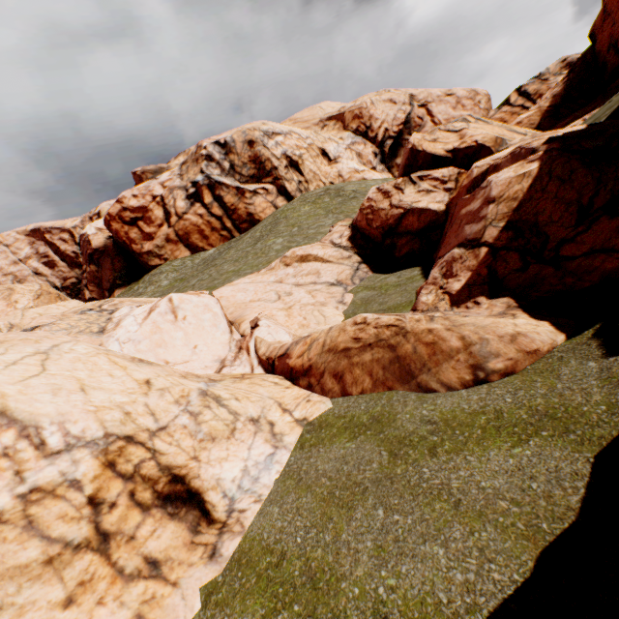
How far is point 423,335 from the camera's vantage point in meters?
7.23

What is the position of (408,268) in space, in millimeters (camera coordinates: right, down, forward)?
(5112, -2120, 15961)

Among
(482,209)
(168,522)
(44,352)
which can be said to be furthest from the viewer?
(482,209)

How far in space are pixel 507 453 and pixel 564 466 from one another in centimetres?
69

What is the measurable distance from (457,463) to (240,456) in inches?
169

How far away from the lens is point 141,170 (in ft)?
197

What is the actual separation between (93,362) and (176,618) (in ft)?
16.6

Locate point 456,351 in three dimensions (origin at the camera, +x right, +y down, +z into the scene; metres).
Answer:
(3.14, 0.90, 6.63)

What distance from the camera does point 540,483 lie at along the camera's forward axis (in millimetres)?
4055

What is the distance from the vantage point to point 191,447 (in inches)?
253

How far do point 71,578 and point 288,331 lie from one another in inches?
329

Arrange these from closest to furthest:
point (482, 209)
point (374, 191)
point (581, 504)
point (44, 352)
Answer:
point (581, 504) < point (44, 352) < point (482, 209) < point (374, 191)

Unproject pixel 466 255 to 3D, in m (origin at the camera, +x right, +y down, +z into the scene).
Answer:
(5.15, -1.76, 10.15)

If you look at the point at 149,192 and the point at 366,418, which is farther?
the point at 149,192

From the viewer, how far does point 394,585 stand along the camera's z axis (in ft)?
12.8

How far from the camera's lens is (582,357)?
5.44 metres

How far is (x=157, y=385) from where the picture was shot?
6957 millimetres

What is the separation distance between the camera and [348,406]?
761 centimetres

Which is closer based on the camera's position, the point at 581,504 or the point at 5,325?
the point at 581,504

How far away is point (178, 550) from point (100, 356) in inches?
175

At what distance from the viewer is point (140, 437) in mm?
5926

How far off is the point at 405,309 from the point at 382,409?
5.20 metres

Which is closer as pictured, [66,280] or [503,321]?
[503,321]
